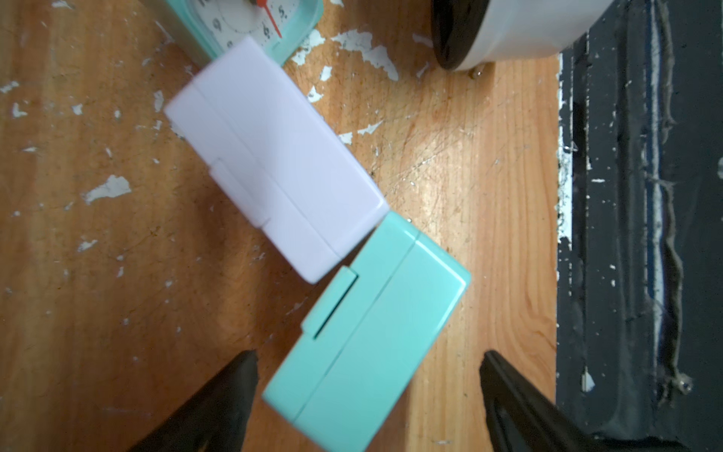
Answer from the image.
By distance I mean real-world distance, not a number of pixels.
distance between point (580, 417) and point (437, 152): 15.9 cm.
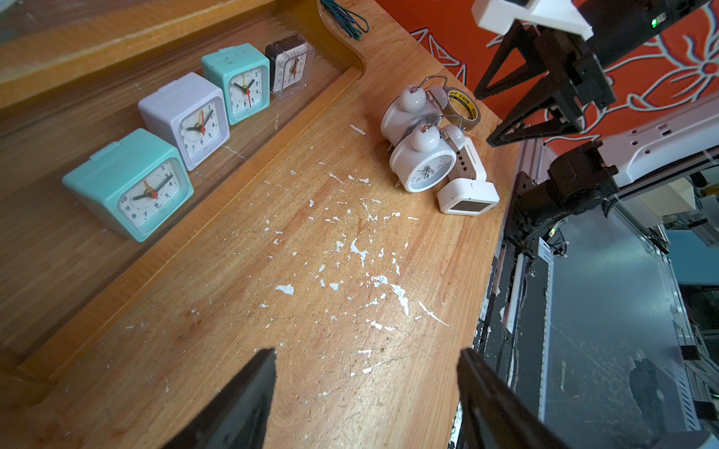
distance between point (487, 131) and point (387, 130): 31.9 cm.
